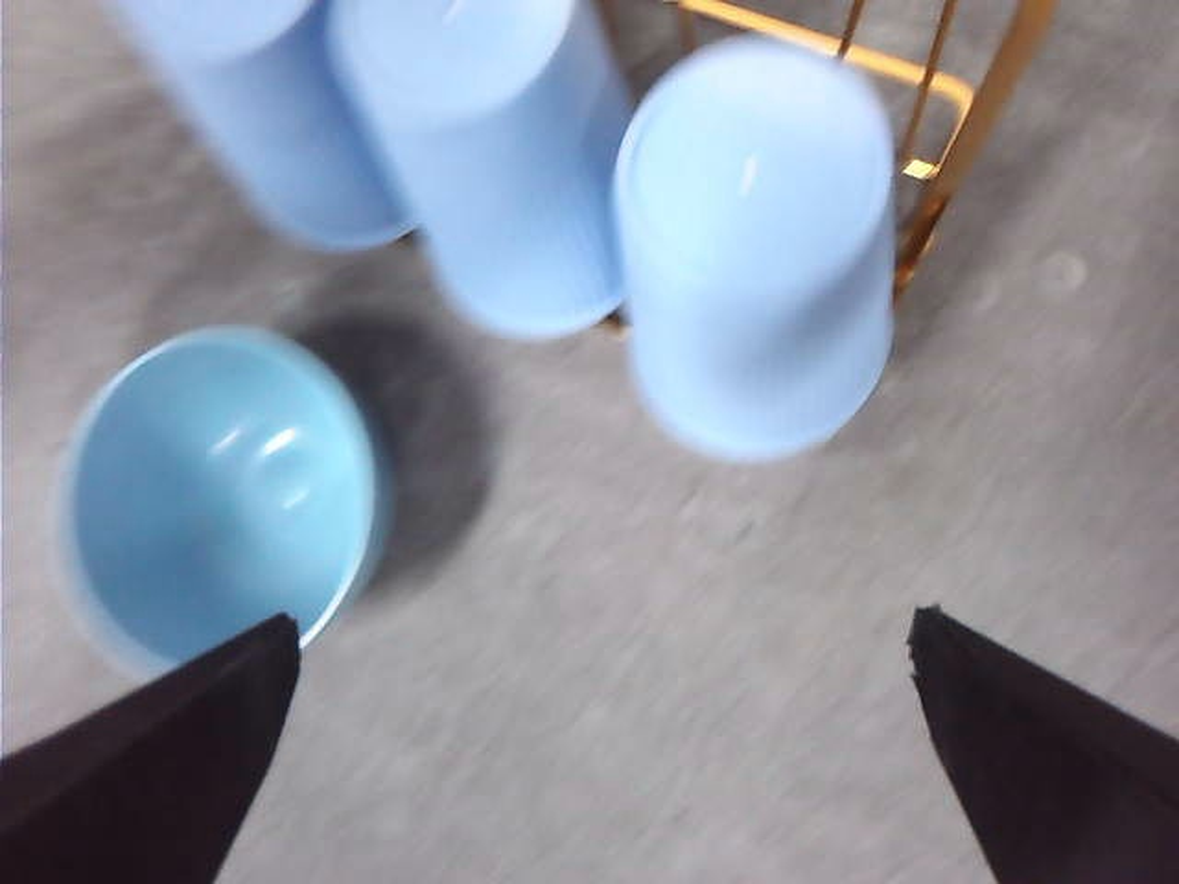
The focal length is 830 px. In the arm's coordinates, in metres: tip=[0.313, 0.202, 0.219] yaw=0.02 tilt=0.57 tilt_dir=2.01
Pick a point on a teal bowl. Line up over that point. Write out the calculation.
Teal bowl: pixel (231, 498)
Where the gripper would land: (731, 594)
Gap right in the image ≈ -0.196 m
Gap up in the image ≈ 0.035 m
Image right, in the arm's axes = (cos(yaw), sin(yaw)) = (cos(0.02), sin(0.02)) = (1.000, 0.020)
Image up, in the arm's axes = (-sin(yaw), cos(yaw)) = (-0.020, 1.000)
Move = gap right * image right + gap up * image up = -0.196 * (1.000, 0.020) + 0.035 * (-0.020, 1.000) = (-0.197, 0.031) m
Target = tip + move = (0.313, 0.202) + (-0.197, 0.031) = (0.116, 0.233) m
Length of the move = sqrt((-0.197)^2 + 0.031^2) = 0.199 m
Lined up before moving (within 0.02 m)? 0.199 >= 0.02, so no
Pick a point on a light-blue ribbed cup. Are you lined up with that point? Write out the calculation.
Light-blue ribbed cup: pixel (756, 161)
Where the gripper would land: (731, 594)
Gap right in the image ≈ 0.020 m
Gap up in the image ≈ 0.091 m
Image right, in the arm's axes = (cos(yaw), sin(yaw)) = (cos(0.02), sin(0.02)) = (1.000, 0.020)
Image up, in the arm's axes = (-sin(yaw), cos(yaw)) = (-0.020, 1.000)
Move = gap right * image right + gap up * image up = 0.020 * (1.000, 0.020) + 0.091 * (-0.020, 1.000) = (0.018, 0.091) m
Target = tip + move = (0.313, 0.202) + (0.018, 0.091) = (0.331, 0.293) m
Length of the move = sqrt(0.018^2 + 0.091^2) = 0.093 m
Lined up (within 0.02 m)? 0.093 >= 0.02, so no
